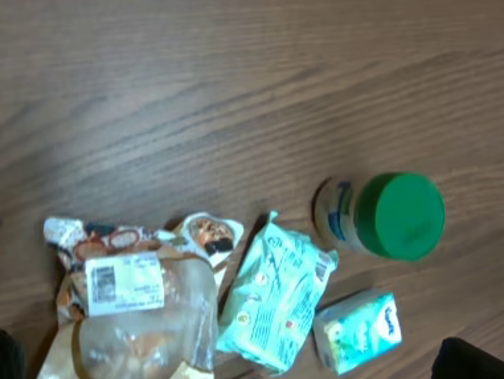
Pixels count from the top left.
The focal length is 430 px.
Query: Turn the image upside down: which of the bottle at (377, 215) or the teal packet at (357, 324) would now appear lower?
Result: the bottle
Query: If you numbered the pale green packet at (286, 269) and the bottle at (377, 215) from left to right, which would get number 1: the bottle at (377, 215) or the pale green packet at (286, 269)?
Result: the pale green packet
